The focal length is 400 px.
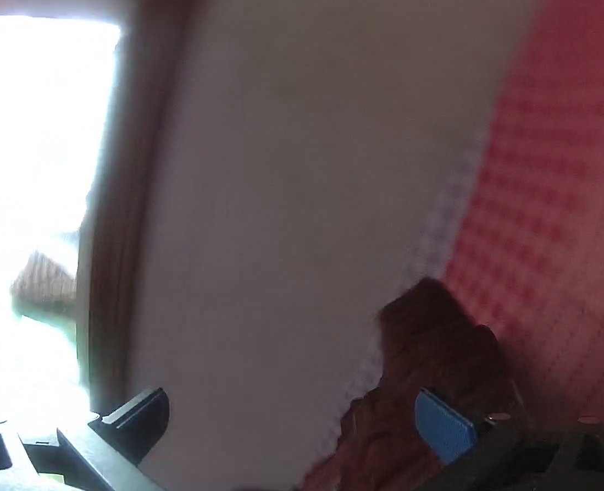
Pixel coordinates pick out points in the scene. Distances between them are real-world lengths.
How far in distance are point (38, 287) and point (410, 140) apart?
639mm

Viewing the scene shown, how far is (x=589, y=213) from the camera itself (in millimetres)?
207

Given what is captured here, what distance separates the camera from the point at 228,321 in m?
0.52

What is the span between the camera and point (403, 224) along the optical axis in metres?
0.44

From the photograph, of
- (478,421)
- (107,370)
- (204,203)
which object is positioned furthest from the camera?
(107,370)

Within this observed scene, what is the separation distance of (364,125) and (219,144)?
153 millimetres

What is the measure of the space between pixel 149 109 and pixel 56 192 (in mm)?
243

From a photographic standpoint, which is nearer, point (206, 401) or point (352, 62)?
point (352, 62)

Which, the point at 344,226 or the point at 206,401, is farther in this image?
the point at 206,401

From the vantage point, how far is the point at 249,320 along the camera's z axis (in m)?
0.51

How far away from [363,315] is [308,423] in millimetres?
208

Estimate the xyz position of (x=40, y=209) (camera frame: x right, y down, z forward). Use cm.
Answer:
(-40.7, -6.8, 56.0)

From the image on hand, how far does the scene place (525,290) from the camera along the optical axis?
25.4 cm

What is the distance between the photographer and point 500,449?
71 mm

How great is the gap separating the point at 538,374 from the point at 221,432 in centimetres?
52.8

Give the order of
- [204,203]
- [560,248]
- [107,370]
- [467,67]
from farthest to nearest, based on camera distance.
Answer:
[107,370]
[204,203]
[467,67]
[560,248]

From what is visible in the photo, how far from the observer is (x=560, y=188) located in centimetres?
24.2

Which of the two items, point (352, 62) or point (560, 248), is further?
point (352, 62)

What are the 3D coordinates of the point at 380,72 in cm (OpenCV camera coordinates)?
(7.7, -17.3, 38.5)

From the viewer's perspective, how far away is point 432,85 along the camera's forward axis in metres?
0.38

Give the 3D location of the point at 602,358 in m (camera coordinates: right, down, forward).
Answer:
(0.152, 0.051, 0.164)

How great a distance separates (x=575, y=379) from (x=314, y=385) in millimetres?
406

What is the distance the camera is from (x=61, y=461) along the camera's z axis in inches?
2.77
